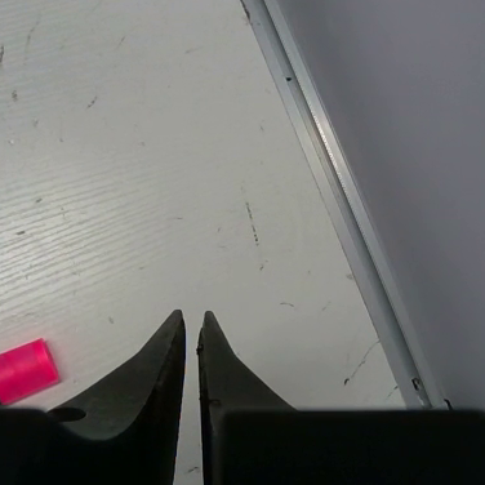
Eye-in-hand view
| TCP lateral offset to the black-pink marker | Left 104 mm |
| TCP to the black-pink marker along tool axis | 43 mm |
